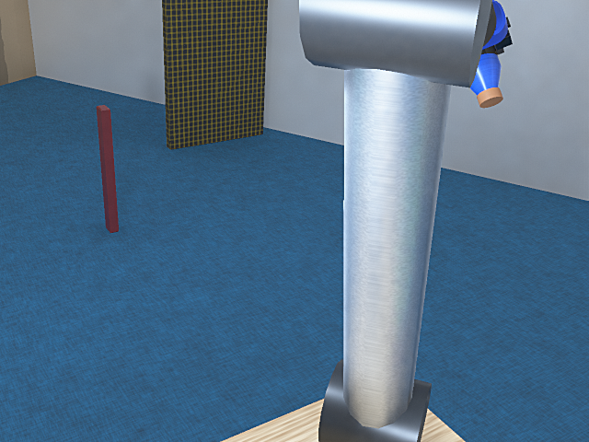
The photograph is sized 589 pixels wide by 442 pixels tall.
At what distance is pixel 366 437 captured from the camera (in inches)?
23.43

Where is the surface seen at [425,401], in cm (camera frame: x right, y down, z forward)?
(11.4, 15.6, 59.3)

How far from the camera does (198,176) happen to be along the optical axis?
2989 millimetres

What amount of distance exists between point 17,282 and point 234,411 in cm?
90.8

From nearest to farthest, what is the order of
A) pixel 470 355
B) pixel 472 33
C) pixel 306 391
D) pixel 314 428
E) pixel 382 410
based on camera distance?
pixel 472 33 → pixel 382 410 → pixel 314 428 → pixel 306 391 → pixel 470 355

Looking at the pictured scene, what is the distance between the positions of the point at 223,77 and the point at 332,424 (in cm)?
279.7

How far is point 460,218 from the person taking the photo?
9.040ft

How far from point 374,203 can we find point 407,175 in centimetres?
2.9

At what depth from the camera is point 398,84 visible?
1.171 feet

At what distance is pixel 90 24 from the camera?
12.723ft

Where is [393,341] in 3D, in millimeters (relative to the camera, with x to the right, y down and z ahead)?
(73, 89, 508)

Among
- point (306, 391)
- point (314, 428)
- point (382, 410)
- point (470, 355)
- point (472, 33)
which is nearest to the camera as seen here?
point (472, 33)

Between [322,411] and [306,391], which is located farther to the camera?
[306,391]

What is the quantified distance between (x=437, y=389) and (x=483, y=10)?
5.289 feet

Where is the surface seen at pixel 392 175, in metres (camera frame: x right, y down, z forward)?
(0.057, -0.027, 0.399)

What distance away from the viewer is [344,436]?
1.975 feet

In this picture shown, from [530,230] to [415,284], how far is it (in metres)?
2.376

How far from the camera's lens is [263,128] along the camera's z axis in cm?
359.0

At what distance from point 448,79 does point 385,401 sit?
30.8cm

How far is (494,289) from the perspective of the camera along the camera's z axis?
228.7cm

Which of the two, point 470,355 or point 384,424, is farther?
point 470,355

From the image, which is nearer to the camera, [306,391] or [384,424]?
[384,424]

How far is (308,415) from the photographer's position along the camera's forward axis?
2.582 feet
